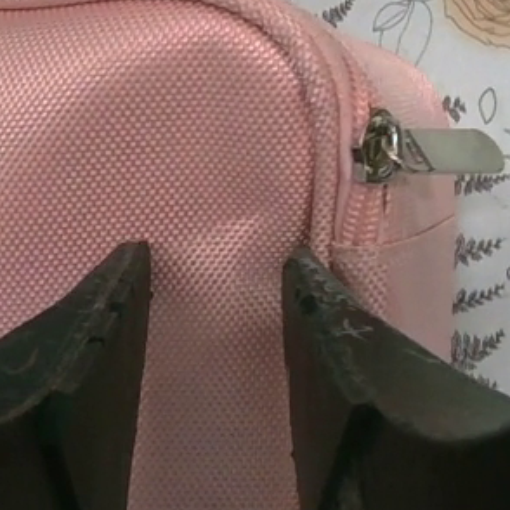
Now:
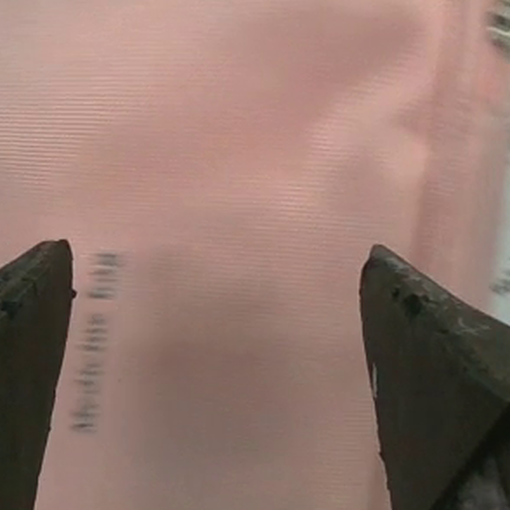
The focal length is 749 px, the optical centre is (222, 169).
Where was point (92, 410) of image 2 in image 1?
out of view
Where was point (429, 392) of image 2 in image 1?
on the gripper
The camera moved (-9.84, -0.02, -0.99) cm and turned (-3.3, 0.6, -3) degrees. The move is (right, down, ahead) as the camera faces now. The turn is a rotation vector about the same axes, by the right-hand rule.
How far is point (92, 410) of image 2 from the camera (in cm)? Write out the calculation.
In image 1: out of view, so can't triangulate
Estimated depth ≈ 20.8 cm
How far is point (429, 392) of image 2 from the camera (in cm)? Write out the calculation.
In image 1: it moves with the camera, so can't triangulate
Estimated depth ≈ 9.8 cm
